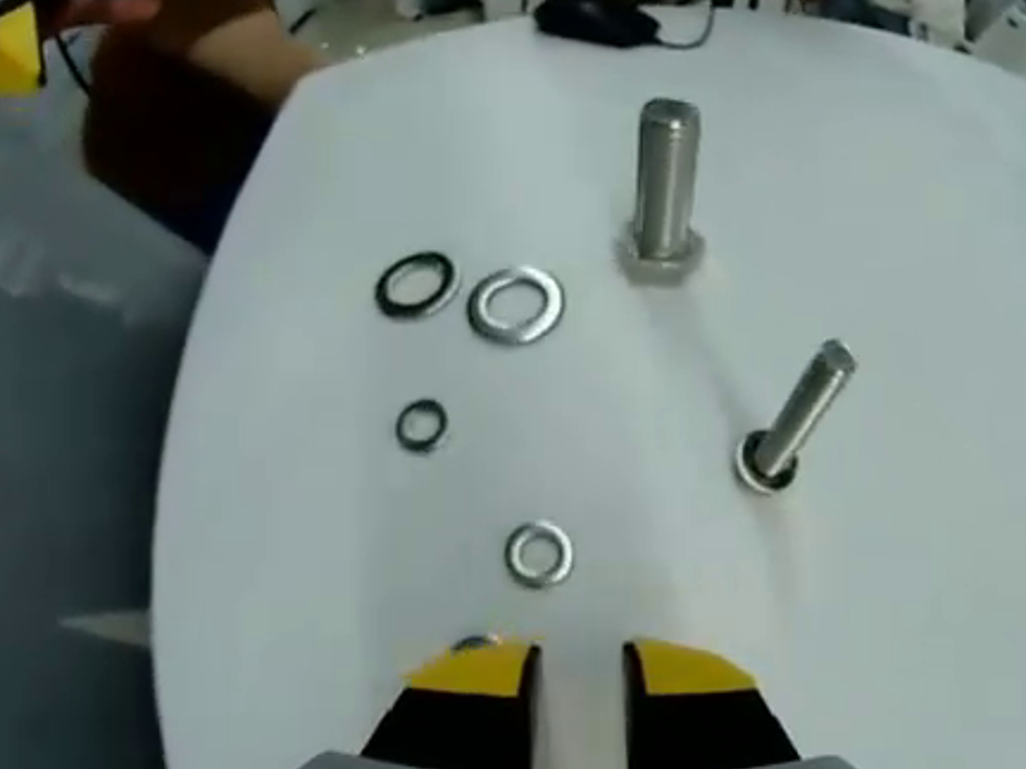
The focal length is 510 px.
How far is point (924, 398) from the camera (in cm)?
15.3
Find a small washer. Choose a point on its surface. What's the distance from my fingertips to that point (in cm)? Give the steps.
Where the fingertips would meet: pixel (578, 652), depth ≈ 12.5 cm
Small washer: pixel (541, 548), depth ≈ 14.1 cm
Forward = object depth - fingertip depth = 14.1 - 12.5 = 1.6 cm
Right of the fingertips ≈ -1.0 cm
Down from the fingertips ≈ -2.6 cm
Straight-line distance = sqrt(forward^2 + right^2 + down^2) = sqrt(1.6^2 + (-1.0)^2 + (-2.6)^2) = 3.2 cm
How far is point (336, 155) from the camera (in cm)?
25.7
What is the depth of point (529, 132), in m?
0.246
